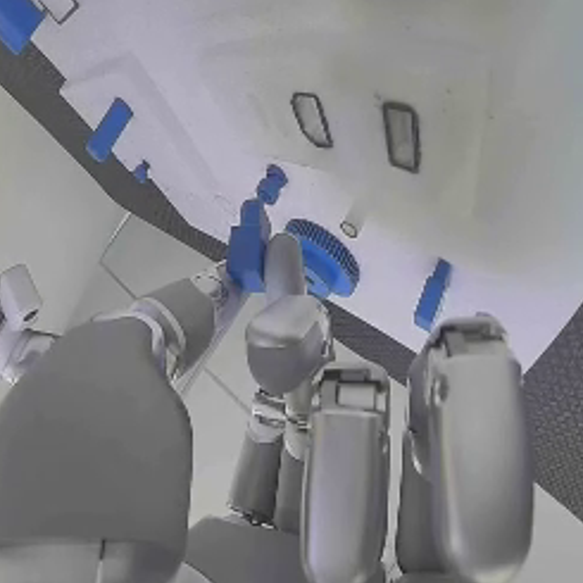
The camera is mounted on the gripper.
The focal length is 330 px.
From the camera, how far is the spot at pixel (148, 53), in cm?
15.8
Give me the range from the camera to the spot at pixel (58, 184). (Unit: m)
1.190
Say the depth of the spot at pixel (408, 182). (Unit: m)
0.120
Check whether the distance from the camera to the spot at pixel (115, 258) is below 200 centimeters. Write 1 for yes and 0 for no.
1
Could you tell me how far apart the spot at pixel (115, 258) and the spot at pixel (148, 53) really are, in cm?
145.7
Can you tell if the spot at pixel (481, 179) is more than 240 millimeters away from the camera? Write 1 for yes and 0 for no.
0
